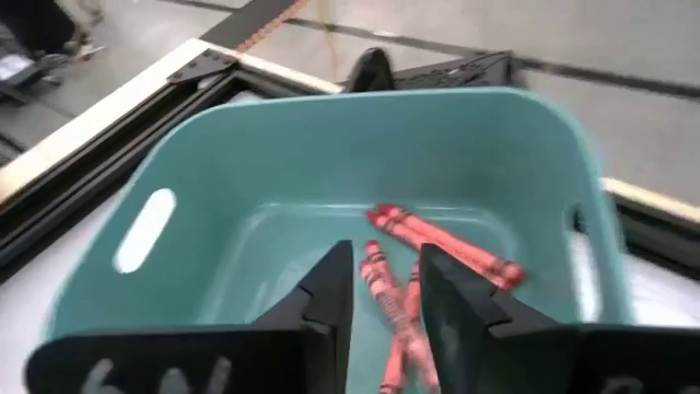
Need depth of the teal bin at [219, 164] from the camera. 0.212 meters
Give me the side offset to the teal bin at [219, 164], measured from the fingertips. left by 0.092 meters
